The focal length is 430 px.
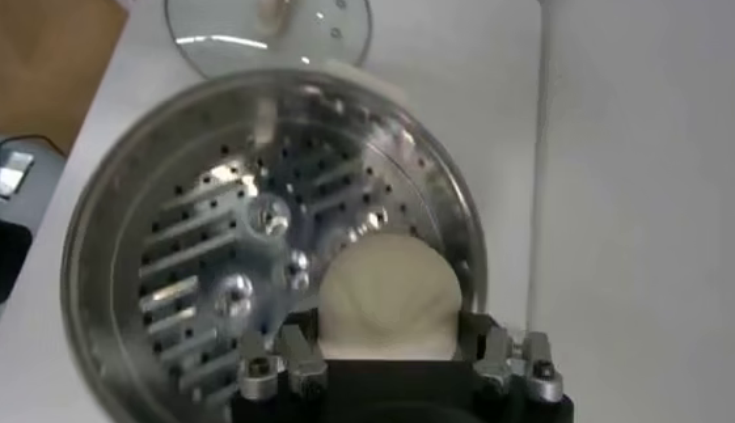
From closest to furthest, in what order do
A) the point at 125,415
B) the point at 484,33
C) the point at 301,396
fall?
the point at 301,396 → the point at 125,415 → the point at 484,33

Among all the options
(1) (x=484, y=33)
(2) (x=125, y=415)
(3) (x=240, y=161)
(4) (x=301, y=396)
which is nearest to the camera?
(4) (x=301, y=396)

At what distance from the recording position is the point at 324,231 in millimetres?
382

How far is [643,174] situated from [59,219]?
0.640 metres

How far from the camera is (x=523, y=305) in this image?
0.565 meters

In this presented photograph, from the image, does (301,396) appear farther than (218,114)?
No

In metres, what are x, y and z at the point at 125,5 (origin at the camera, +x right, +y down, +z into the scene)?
(-0.719, -0.609, 1.268)

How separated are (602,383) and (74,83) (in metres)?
1.543

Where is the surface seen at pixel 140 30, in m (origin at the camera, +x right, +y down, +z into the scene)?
(-0.300, -0.239, 0.566)

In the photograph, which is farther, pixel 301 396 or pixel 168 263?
pixel 168 263

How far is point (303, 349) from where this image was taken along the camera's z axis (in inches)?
6.55

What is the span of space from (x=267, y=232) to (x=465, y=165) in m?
0.336

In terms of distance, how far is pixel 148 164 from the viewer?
0.347 m

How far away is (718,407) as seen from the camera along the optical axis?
0.315 m

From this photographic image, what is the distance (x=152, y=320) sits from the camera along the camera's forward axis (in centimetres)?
33.7

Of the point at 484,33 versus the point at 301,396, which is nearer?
the point at 301,396

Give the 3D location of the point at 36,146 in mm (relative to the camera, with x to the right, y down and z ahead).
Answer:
(-774, -152, 992)

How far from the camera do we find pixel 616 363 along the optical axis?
1.363 ft

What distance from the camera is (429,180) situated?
365 mm

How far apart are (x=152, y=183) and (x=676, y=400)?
18.61 inches

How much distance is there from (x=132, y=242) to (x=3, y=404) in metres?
0.248

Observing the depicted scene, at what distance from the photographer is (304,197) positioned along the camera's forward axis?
38.7cm

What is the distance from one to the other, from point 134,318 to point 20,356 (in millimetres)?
211
